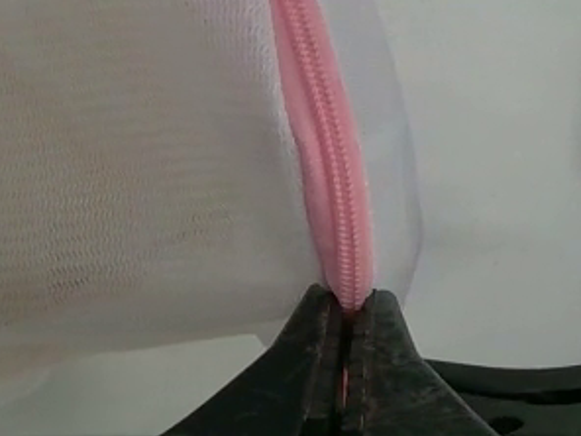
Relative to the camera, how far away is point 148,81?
6.97 inches

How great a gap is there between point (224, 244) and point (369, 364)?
8.2cm

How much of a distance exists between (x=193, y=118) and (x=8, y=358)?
0.104 metres

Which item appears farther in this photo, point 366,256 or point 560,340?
point 560,340

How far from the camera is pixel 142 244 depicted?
0.190m

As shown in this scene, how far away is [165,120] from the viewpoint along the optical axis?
0.579ft

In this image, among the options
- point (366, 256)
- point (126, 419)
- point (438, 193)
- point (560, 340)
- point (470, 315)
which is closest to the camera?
point (366, 256)

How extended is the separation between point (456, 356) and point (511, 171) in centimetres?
11.9

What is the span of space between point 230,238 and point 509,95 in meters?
0.315

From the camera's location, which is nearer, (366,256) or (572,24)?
(366,256)

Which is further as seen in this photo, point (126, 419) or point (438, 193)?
point (438, 193)

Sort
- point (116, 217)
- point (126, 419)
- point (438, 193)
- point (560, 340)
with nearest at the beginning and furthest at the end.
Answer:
point (116, 217) → point (126, 419) → point (438, 193) → point (560, 340)

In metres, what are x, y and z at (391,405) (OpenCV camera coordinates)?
(0.012, 0.021, 0.087)

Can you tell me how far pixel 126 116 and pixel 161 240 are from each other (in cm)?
3.0

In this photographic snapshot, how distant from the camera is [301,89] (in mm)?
140

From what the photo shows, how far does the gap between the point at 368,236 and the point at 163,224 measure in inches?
2.57

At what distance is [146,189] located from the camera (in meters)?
0.185

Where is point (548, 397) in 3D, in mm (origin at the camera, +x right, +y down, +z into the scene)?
(71, 49, 203)

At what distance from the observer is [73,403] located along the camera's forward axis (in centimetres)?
28.7

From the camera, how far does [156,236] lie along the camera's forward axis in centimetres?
18.8

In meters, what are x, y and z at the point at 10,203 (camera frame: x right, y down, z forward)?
(-0.069, -0.004, 0.201)

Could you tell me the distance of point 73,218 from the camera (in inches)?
7.70

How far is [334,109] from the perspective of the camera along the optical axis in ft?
0.453
